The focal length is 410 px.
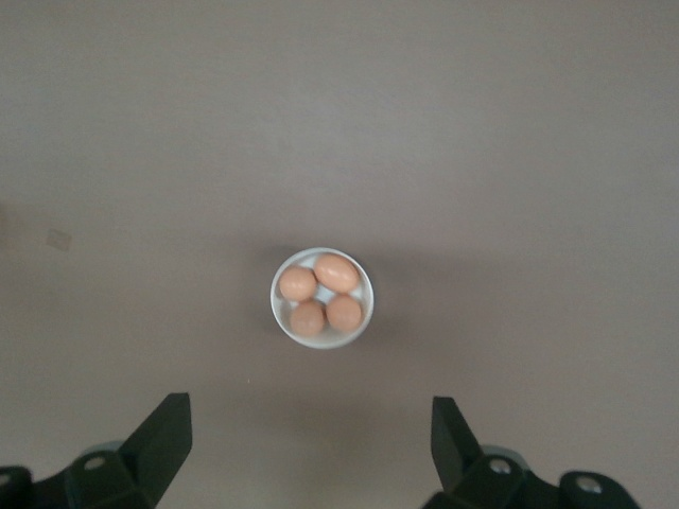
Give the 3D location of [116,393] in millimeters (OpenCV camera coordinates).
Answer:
(-308, 188, 554)

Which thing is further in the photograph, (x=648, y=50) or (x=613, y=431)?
(x=613, y=431)

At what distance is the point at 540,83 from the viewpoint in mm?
474

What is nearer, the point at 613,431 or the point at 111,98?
the point at 111,98

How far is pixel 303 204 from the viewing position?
0.505m

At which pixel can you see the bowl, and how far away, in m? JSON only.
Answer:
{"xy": [321, 297], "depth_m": 0.507}

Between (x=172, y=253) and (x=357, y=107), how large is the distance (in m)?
0.292

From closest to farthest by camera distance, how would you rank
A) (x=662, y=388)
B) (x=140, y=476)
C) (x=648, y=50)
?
(x=140, y=476), (x=648, y=50), (x=662, y=388)

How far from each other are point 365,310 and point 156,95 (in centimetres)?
35.7

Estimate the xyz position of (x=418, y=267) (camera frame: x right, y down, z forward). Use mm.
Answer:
(96, 14, 516)

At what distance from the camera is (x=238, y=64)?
478 mm

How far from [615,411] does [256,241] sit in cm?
52.6

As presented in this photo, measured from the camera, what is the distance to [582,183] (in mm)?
493

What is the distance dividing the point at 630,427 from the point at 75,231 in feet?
2.533

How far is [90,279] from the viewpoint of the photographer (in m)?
0.527

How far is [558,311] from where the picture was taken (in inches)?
20.52

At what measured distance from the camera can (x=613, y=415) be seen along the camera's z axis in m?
0.544

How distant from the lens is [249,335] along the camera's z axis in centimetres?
53.6
